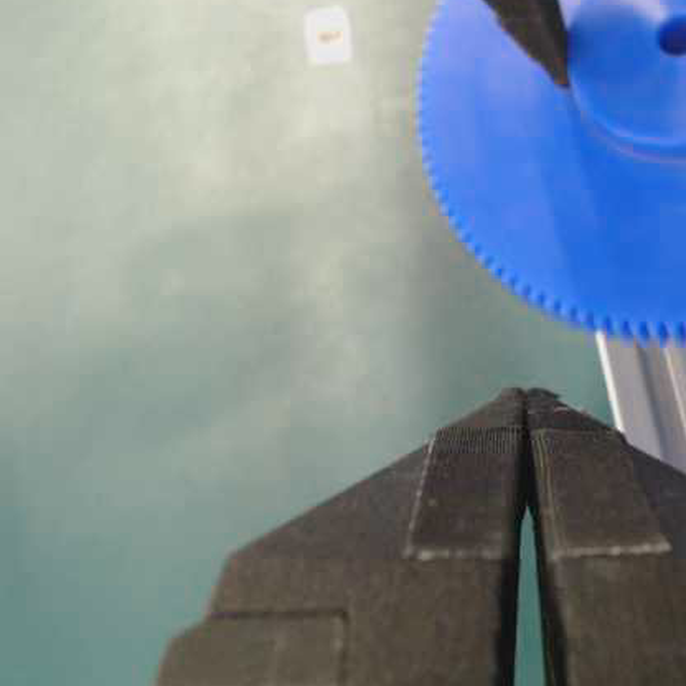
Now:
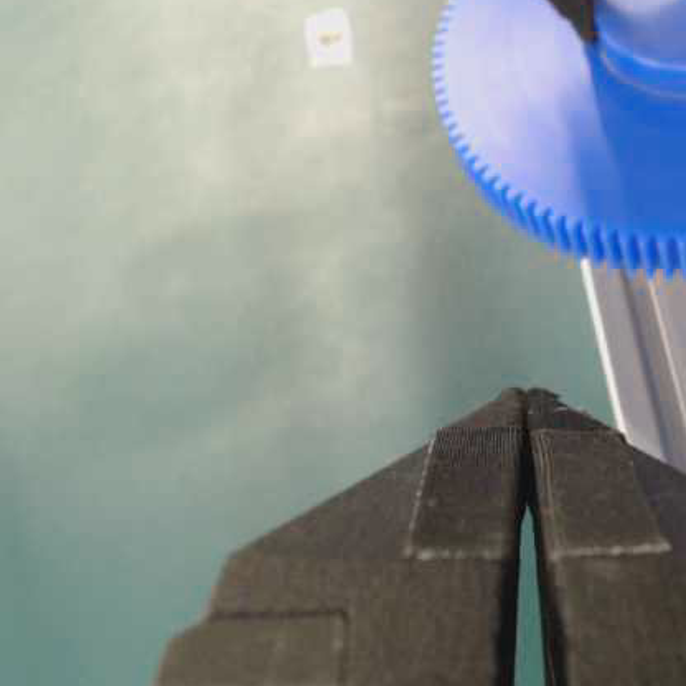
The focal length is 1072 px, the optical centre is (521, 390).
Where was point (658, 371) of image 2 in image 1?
[658, 372]
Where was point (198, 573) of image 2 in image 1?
[198, 573]
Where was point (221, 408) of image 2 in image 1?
[221, 408]
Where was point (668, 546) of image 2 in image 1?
on the gripper
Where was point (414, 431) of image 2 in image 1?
[414, 432]
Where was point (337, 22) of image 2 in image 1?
[336, 20]
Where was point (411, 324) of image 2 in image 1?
[410, 324]
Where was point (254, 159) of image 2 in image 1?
[253, 158]
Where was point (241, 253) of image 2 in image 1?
[240, 252]
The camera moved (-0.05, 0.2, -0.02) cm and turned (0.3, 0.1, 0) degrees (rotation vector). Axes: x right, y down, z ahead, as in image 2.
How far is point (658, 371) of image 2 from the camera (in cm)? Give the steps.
Same point in image 1: (658, 372)
Lens distortion: small
Corrected for the turn = (658, 372) rotated by (-0.3, -0.1, 0) degrees = (656, 378)
Shift in y = 378 - 371 = 7 px, too small to triangulate
Depth: about 31.1 cm
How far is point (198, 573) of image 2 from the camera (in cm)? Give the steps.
Same point in image 1: (198, 573)
Lens distortion: small
Corrected for the turn = (198, 573) rotated by (-0.3, -0.1, 0) degrees = (196, 579)
Shift in y = 579 - 573 = 6 px, too small to triangulate
Depth: about 32.8 cm
